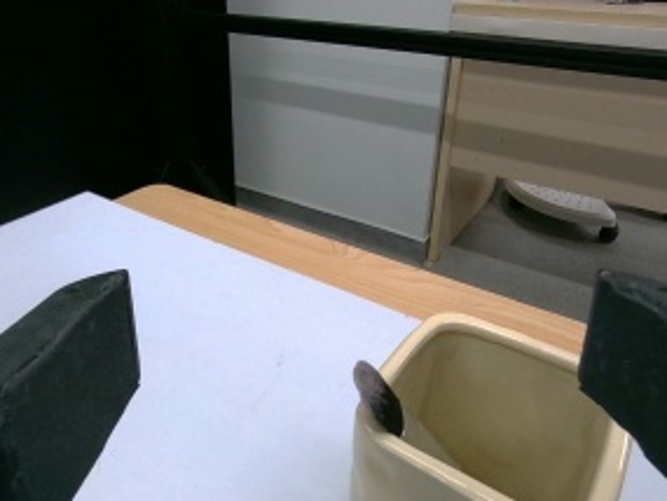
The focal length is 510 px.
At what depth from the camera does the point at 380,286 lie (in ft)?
1.492

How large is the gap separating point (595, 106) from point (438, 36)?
17.74 inches

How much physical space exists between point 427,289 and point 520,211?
64.93 inches

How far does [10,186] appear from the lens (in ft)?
3.992

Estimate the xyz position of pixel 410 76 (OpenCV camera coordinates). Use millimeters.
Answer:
(206, -467, 1379)

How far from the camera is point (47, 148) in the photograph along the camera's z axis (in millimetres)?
1276

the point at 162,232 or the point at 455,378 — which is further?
the point at 162,232

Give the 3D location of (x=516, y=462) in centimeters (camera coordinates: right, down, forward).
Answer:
(8.2, 9.5, 22.9)

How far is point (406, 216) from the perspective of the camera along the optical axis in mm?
1597

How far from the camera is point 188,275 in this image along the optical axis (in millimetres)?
433

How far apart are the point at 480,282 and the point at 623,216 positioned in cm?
78.4

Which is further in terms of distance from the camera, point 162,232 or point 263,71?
point 263,71

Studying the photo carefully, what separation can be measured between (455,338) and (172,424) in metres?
0.179

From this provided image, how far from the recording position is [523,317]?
423mm

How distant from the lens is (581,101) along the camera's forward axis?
121.3cm

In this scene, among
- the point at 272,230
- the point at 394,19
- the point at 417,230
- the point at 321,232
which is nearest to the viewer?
the point at 272,230

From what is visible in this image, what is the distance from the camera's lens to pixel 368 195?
163.5 cm

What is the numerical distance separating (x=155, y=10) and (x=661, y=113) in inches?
48.47

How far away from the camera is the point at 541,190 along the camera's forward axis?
179.2cm

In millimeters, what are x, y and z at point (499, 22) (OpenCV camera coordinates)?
(373, -513, 1162)

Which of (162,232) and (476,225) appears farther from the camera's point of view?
(476,225)

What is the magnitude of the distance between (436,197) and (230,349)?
123.5 centimetres

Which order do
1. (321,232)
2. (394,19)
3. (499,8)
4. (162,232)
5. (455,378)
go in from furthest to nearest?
(321,232)
(394,19)
(499,8)
(162,232)
(455,378)
